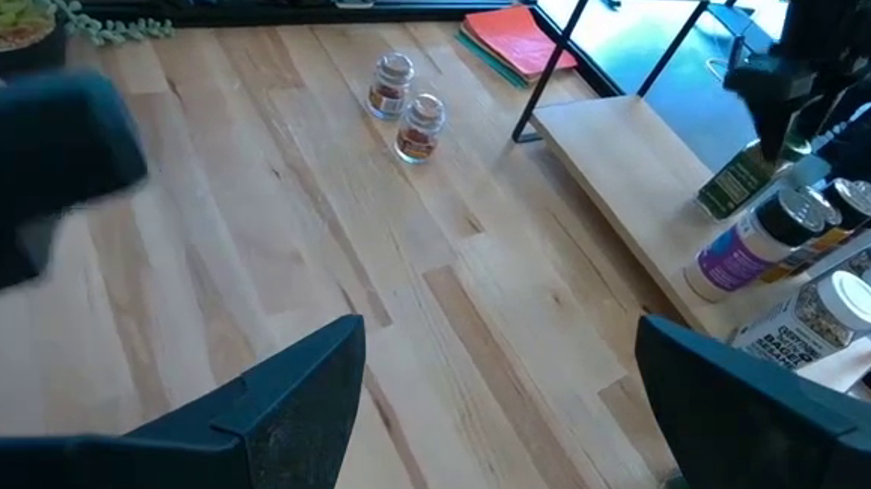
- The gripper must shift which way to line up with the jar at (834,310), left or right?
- Right
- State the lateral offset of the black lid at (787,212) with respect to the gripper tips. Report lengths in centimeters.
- Right: 25 centimetres
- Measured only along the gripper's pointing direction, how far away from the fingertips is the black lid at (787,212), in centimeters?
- Roughly 27 centimetres
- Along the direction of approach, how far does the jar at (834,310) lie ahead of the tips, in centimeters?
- Roughly 21 centimetres
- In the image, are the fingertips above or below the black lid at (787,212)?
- Below
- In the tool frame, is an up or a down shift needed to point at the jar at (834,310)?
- Down
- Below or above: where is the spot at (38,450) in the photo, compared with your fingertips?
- Below
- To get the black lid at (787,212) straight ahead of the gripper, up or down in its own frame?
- Down
